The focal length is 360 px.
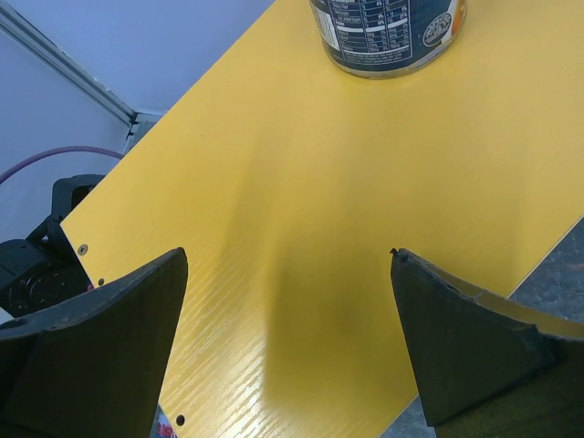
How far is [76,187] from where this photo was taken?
1.162 feet

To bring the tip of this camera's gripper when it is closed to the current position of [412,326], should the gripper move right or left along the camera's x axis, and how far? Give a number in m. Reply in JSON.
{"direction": "right", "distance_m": 0.044}

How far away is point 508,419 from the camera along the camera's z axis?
0.072m

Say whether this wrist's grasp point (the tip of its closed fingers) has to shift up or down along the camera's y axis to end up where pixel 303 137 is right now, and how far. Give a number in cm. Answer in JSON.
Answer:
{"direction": "up", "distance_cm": 6.6}

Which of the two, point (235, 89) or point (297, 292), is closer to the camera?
point (297, 292)

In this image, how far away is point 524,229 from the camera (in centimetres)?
15.5

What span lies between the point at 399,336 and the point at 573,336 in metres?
0.100

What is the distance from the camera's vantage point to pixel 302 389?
16.3 centimetres

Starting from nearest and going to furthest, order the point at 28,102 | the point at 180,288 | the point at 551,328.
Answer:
the point at 551,328 → the point at 180,288 → the point at 28,102

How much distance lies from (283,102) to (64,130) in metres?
0.688

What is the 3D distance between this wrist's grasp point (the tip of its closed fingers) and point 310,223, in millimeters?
46

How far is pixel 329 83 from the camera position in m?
0.218

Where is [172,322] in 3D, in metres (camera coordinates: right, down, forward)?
(-0.044, 0.038, 0.131)

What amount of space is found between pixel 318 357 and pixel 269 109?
0.493 feet

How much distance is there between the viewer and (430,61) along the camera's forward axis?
197 mm

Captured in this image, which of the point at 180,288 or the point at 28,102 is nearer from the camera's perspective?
the point at 180,288

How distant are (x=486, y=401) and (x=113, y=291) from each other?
0.316 ft

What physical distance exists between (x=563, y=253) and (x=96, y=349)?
1.738 feet

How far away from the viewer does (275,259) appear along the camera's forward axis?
0.625ft

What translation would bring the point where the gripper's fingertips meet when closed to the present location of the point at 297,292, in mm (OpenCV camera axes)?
(4, 20, 31)

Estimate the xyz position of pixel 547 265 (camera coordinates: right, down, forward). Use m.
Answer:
(0.322, 0.057, 0.444)

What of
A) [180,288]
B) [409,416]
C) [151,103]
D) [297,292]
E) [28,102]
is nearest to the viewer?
[180,288]

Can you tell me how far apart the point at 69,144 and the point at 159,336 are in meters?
0.775

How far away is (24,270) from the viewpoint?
0.317 m

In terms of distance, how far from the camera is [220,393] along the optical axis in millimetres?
176

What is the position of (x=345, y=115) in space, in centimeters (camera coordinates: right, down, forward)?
(3.1, -6.1, 20.6)
